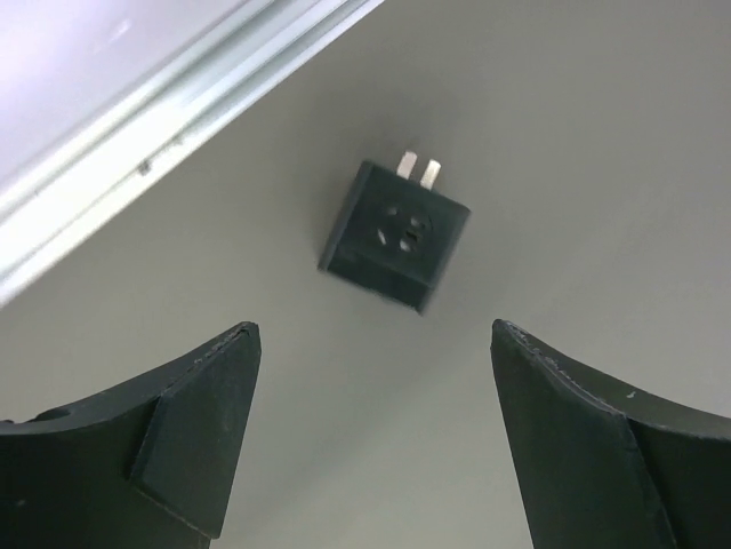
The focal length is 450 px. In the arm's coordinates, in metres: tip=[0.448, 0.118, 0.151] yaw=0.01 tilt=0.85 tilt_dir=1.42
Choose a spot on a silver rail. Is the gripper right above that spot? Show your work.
Silver rail: pixel (173, 109)
Going straight down, the gripper lands at: (339, 299)
Offset right in the image ≈ -0.101 m
Offset up in the image ≈ 0.117 m
Image right, in the arm's axes = (cos(yaw), sin(yaw)) = (cos(0.01), sin(0.01)) = (1.000, 0.010)
Image up, in the arm's axes = (-sin(yaw), cos(yaw)) = (-0.010, 1.000)
Move = offset right × image right + offset up × image up = -0.101 × (1.000, 0.010) + 0.117 × (-0.010, 1.000) = (-0.102, 0.116) m
New position = tip + move = (0.448, 0.118) + (-0.102, 0.116) = (0.346, 0.234) m
Distance to move = √((-0.102)² + 0.116²) = 0.154 m
Lined up (within 0.02 m)? 0.154 ≥ 0.02, so no
